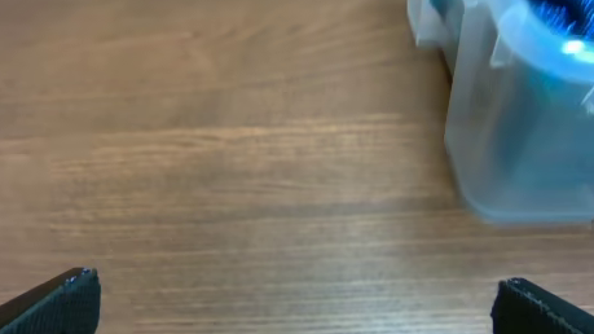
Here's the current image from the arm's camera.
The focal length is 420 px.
Q1. Report fingertip-to-container seen at (579, 124) range. Round it.
A1. ~0.15 m

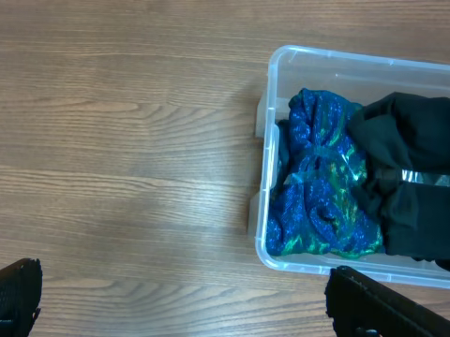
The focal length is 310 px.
Q2. Report fingertip-to-container seen at (364, 78) range. Round it.
A2. ~0.44 m

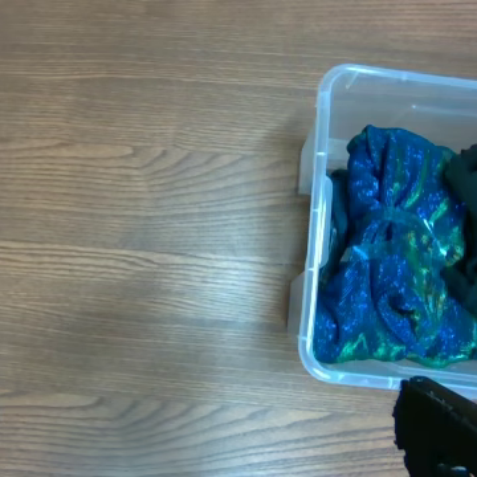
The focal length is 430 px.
Q3. Report fingertip-to-container seen at (453, 110) range. Round it.
A3. ~0.44 m

